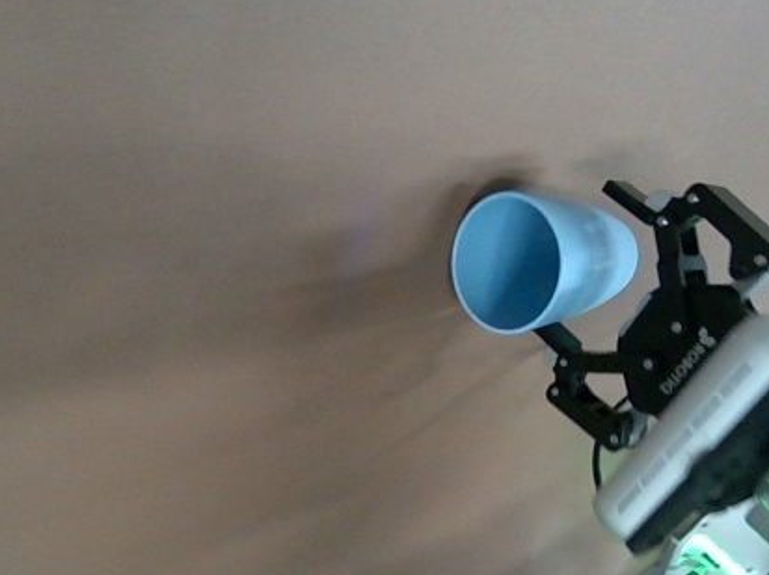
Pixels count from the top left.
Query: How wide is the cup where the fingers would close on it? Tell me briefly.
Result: About 2.8 inches across.
